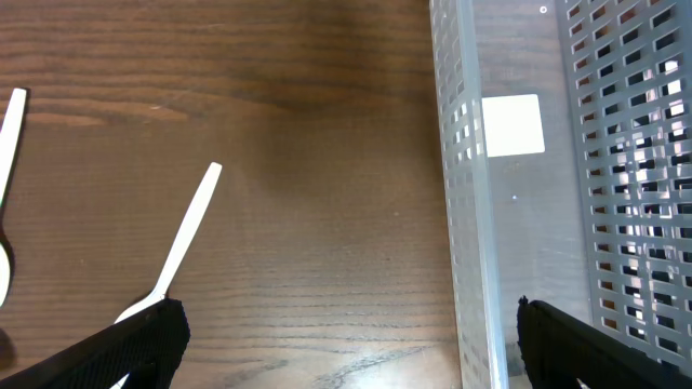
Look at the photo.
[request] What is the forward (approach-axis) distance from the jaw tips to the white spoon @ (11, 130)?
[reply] 17.5cm
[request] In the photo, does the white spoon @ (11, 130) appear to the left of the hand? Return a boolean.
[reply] True
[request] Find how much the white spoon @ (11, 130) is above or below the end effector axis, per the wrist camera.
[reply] Up 0.4cm
